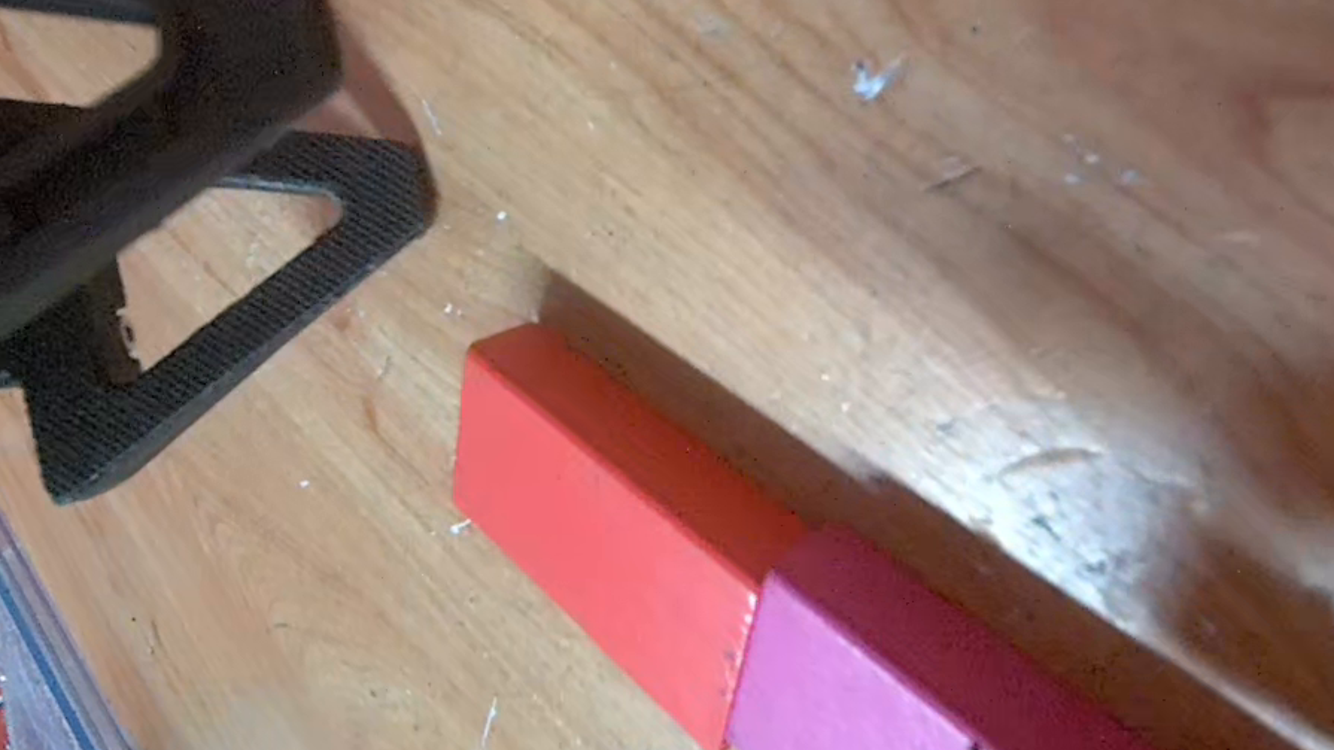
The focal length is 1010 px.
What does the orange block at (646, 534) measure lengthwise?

About 2 in

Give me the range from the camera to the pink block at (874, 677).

About 5 in

